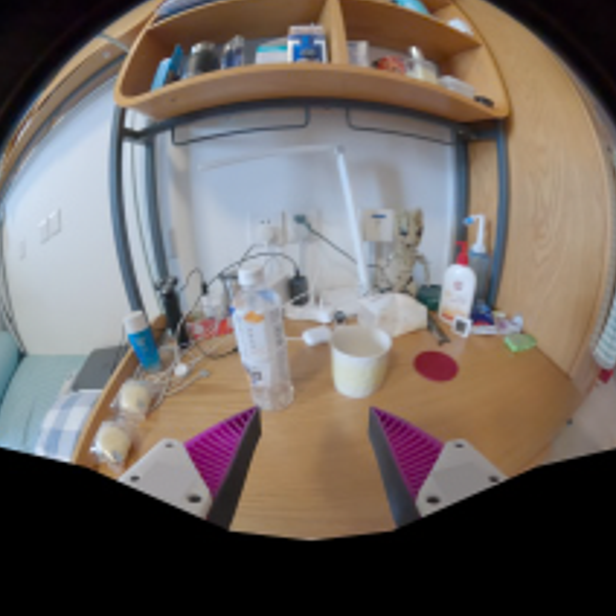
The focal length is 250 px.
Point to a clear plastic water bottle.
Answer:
(265, 341)

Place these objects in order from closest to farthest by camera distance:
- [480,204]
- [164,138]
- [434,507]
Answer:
[434,507] → [164,138] → [480,204]

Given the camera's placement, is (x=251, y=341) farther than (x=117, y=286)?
No

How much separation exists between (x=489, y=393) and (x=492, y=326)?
23.5 centimetres

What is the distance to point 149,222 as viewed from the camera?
1.803 ft

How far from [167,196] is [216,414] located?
0.55 m

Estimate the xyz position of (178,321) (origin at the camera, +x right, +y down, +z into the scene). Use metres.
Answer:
(-0.303, 0.030, 0.541)

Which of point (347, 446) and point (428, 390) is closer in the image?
point (347, 446)

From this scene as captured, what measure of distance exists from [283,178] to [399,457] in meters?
0.63

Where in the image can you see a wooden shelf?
(306, 88)

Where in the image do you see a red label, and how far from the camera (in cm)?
[457, 286], 53.6 cm

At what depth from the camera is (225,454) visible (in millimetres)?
92

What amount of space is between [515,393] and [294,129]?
2.542ft

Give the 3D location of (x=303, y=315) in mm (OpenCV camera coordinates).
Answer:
(-11, 17, 607)

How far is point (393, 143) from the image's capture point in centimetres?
55.9

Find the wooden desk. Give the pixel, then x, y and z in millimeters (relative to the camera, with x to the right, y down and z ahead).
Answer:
(312, 466), at (5, 211, 291)

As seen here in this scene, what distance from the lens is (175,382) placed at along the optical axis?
1.465 feet

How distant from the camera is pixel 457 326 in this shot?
1.775 ft

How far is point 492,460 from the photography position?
0.775 feet

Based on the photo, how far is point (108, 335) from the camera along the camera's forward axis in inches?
31.46

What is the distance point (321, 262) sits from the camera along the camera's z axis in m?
0.68

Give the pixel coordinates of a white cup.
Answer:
[358, 361]
